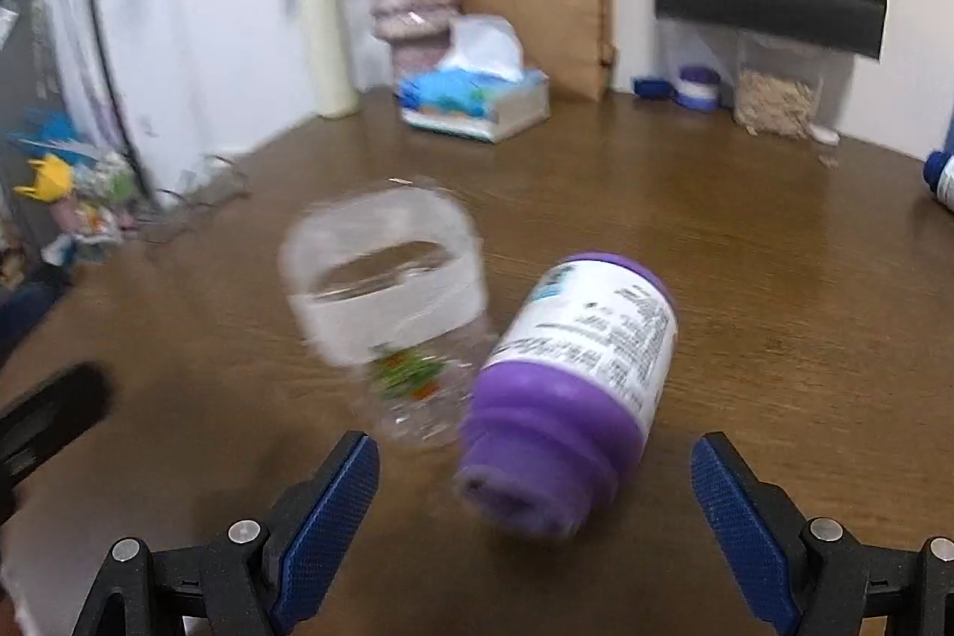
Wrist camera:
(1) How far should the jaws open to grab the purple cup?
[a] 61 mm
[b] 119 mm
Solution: [a] 61 mm
